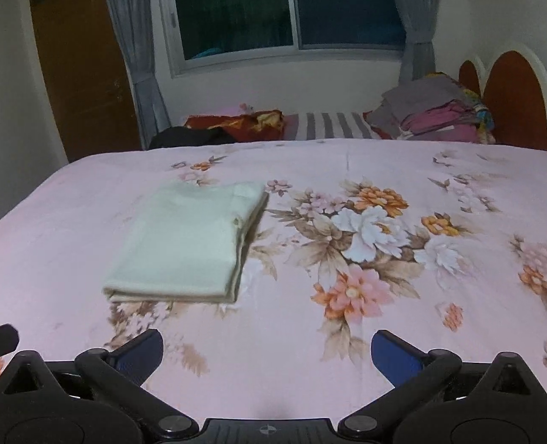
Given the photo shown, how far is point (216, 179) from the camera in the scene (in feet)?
2.167

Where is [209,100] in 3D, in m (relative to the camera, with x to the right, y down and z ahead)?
(-0.462, -0.901, 2.158)

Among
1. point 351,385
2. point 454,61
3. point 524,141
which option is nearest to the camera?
point 351,385

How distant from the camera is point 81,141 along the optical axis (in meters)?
2.314

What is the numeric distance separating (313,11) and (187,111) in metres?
1.176

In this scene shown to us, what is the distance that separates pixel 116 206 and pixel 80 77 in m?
2.187

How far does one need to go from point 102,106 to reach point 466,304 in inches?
103.45

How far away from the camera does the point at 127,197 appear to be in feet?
2.107

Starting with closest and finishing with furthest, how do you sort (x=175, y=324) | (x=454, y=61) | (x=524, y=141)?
(x=175, y=324)
(x=524, y=141)
(x=454, y=61)

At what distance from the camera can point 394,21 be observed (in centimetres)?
176.1

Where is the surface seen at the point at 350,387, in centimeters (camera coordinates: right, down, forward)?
(7.3, 15.3, 26.0)

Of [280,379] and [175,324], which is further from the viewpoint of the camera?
[175,324]

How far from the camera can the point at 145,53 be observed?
1872 mm

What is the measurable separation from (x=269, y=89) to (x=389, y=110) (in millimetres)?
845

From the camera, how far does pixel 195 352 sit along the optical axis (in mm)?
307

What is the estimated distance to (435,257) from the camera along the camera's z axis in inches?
15.78

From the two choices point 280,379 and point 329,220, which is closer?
point 280,379

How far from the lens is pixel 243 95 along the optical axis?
2132 millimetres

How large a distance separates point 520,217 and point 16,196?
9.553 ft

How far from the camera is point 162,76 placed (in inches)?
81.34

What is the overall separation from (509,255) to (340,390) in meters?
0.346

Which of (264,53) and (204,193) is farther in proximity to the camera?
(264,53)

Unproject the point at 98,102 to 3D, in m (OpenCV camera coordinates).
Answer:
(-1.382, -0.999, 2.119)
